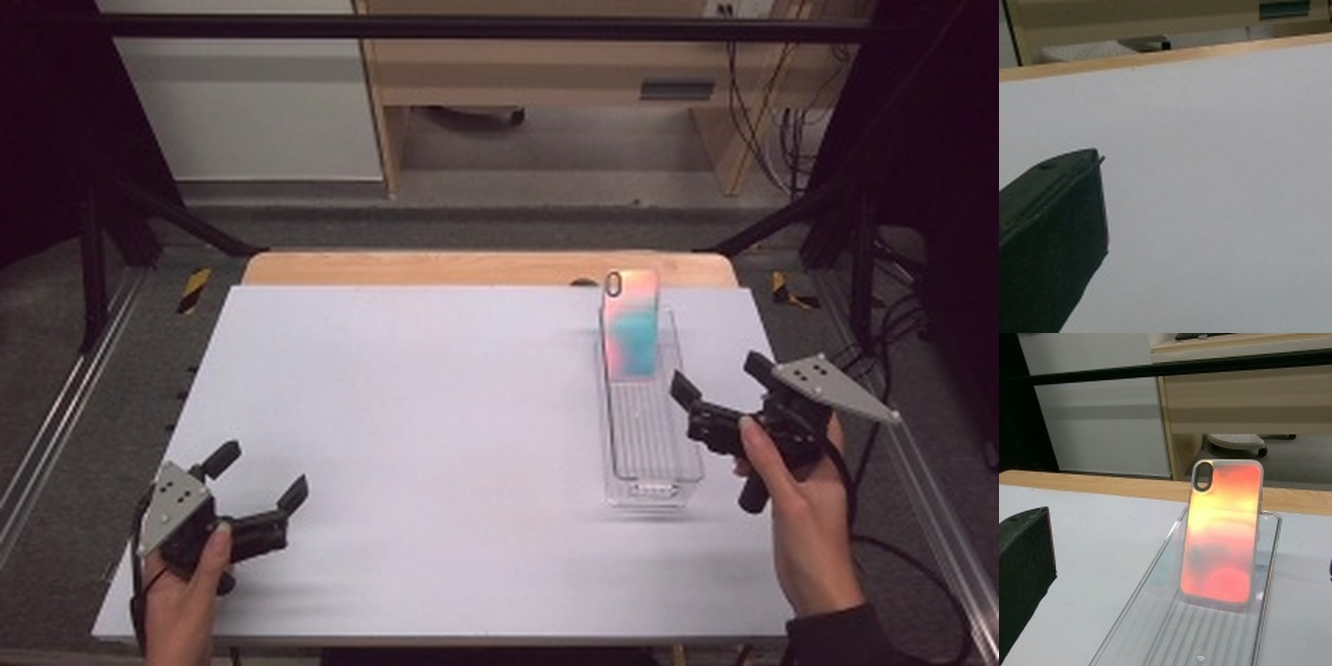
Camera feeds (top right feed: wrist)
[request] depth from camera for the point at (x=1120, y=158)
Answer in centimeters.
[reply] Around 30.1 centimeters.
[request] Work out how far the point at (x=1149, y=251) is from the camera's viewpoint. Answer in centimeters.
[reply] 22.6 centimeters from the camera.
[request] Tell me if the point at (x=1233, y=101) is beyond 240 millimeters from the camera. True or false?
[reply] true
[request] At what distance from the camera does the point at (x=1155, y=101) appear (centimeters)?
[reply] Close to 37.2 centimeters.
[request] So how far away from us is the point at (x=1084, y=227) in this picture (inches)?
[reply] I'd say 3.6 inches.
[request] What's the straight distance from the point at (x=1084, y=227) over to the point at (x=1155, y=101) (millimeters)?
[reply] Somewhere around 288 millimeters.
